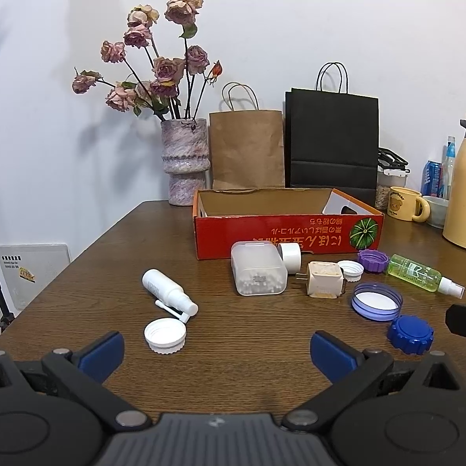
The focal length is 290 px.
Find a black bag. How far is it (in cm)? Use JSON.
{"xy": [332, 131], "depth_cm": 68.6}
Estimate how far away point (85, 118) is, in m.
0.815
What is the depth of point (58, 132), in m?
0.837
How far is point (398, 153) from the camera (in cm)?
78.3
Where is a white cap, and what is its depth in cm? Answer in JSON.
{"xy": [164, 335], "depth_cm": 27.5}
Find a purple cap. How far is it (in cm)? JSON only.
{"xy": [373, 260], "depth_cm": 40.7}
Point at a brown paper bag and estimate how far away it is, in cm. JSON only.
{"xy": [247, 138], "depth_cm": 76.3}
